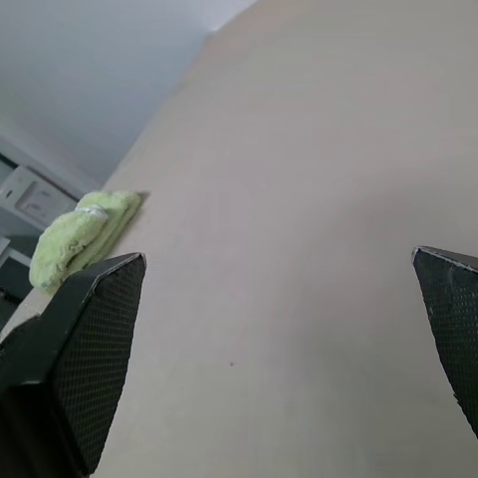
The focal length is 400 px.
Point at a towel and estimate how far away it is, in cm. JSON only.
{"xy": [79, 239], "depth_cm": 49.2}
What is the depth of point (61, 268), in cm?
48.8
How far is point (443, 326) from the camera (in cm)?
8.9
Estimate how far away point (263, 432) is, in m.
0.164
